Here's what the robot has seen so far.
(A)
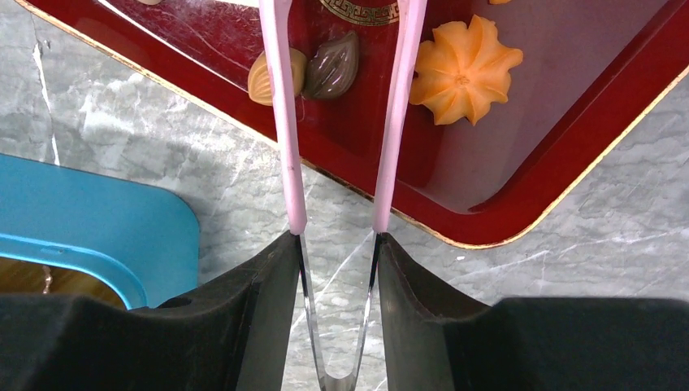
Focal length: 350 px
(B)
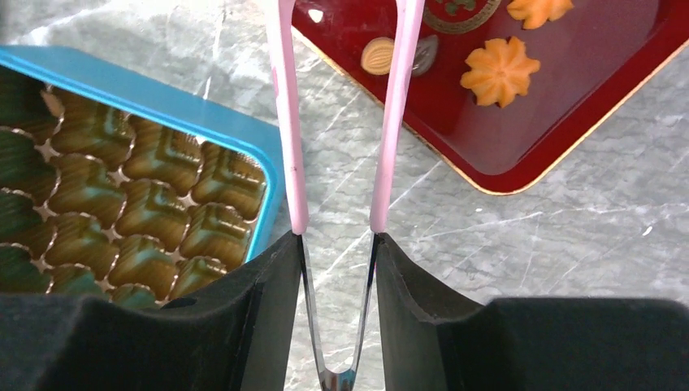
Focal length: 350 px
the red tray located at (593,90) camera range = 22.6 centimeters.
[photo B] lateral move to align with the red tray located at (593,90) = 16.2 centimeters to the right.
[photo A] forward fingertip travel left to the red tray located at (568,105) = 4.7 centimeters.
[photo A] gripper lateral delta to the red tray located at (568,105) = 10.1 centimeters to the right.
